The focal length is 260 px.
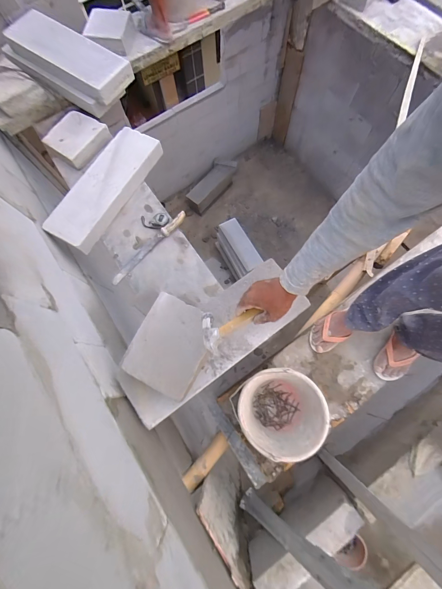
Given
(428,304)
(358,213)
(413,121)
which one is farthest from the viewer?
(428,304)

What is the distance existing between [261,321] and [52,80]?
162.1 cm

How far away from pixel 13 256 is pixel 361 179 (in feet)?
2.802

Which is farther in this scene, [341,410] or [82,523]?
[341,410]

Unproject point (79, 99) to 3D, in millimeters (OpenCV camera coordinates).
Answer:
(-687, -947, 1283)

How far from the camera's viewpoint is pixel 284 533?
2.516ft

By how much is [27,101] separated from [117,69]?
49.4 centimetres

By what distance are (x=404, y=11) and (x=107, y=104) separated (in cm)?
178.9

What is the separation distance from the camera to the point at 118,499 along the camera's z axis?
0.496 m

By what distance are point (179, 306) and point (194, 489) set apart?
68.7 cm

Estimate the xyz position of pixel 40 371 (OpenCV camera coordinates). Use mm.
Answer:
(-357, 153, 524)

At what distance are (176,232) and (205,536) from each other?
3.420 ft

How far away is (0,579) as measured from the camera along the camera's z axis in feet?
0.883

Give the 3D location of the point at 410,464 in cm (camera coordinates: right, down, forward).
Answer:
(57.7, 51.9, 80.5)

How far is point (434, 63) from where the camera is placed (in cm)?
140.1

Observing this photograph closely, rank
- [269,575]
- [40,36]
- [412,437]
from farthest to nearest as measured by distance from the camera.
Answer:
[40,36] → [412,437] → [269,575]

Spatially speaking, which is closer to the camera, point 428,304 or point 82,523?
point 82,523

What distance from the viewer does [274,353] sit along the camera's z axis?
38.51 inches

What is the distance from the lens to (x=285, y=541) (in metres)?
0.746

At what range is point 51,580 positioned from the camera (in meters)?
0.313

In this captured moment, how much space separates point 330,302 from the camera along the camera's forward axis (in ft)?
3.634

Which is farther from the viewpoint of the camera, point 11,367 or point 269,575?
point 269,575

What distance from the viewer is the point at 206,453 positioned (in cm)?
100.0
